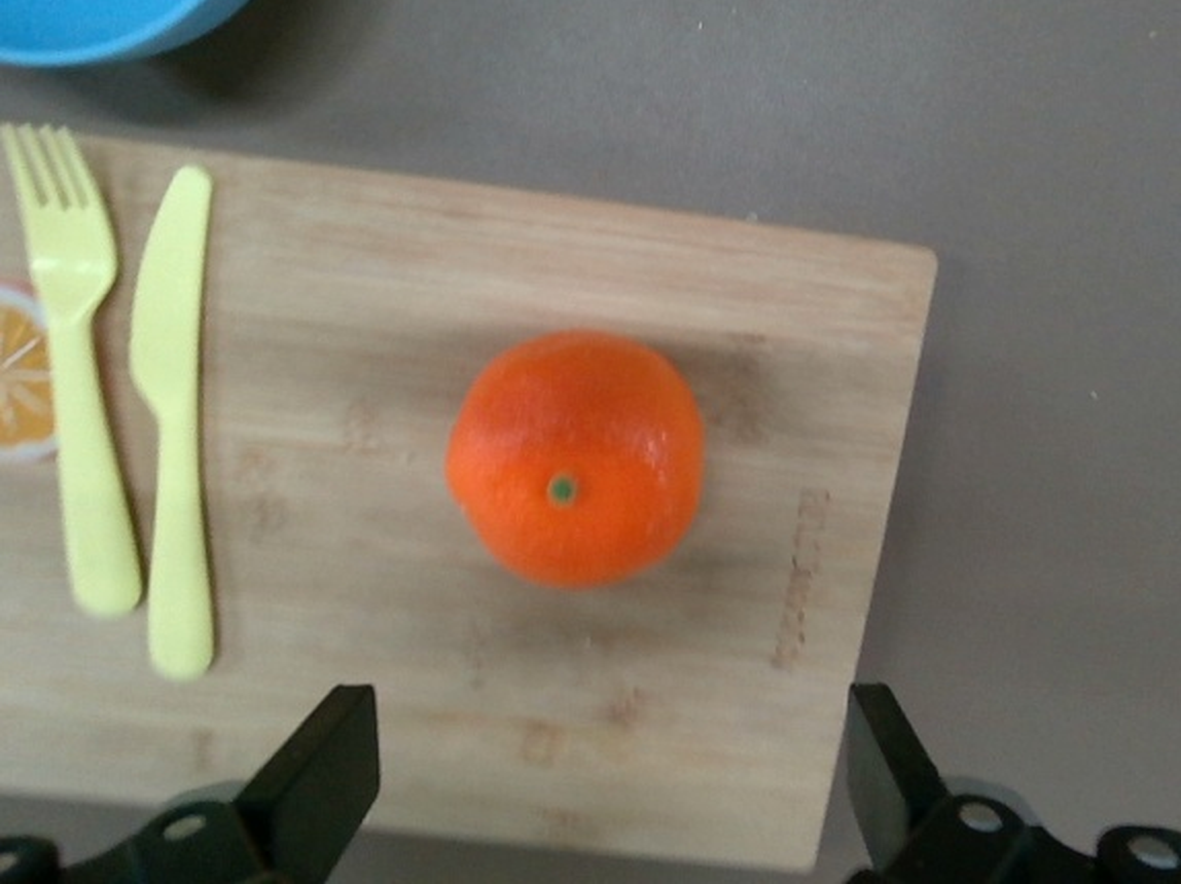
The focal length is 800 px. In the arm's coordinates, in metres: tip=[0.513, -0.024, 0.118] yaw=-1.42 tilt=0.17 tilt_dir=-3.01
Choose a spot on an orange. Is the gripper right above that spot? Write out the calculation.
Orange: at (579, 457)
Going straight down, the gripper lands at: (627, 572)
Gap right in the picture ≈ -0.012 m
Gap up in the picture ≈ 0.035 m
Picture right, in the arm's axes = (cos(yaw), sin(yaw)) = (cos(-1.42), sin(-1.42)) = (0.150, -0.989)
Picture up, in the arm's axes = (-sin(yaw), cos(yaw)) = (0.989, 0.150)
Move = gap right · picture right + gap up · picture up = -0.012 · (0.150, -0.989) + 0.035 · (0.989, 0.150) = (0.033, 0.017) m
New position = tip + move = (0.513, -0.024) + (0.033, 0.017) = (0.546, -0.007) m
Length of the move = √(0.033² + 0.017²) = 0.037 m
Lined up (within 0.02 m)? 0.037 ≥ 0.02, so no
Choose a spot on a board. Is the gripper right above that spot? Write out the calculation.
Board: at (463, 700)
Going straight down, the gripper lands at: (627, 572)
Gap right in the picture ≈ -0.064 m
Gap up in the picture ≈ -0.074 m
Picture right, in the arm's axes = (cos(yaw), sin(yaw)) = (cos(-1.42), sin(-1.42)) = (0.150, -0.989)
Picture up, in the arm's axes = (-sin(yaw), cos(yaw)) = (0.989, 0.150)
Move = gap right · picture right + gap up · picture up = -0.064 · (0.150, -0.989) + (-0.074) · (0.989, 0.150) = (-0.083, 0.052) m
New position = tip + move = (0.513, -0.024) + (-0.083, 0.052) = (0.430, 0.028) m
Length of the move = √((-0.083)² + 0.052²) = 0.098 m
Lined up (within 0.02 m)? 0.098 ≥ 0.02, so no
